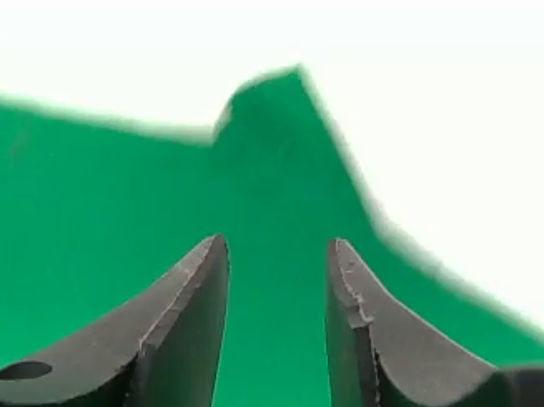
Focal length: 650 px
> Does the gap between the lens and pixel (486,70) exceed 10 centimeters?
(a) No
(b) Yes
(b)
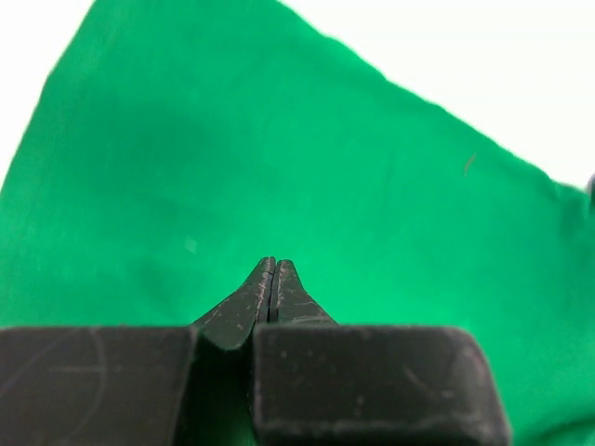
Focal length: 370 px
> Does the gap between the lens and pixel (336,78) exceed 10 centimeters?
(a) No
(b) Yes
(b)
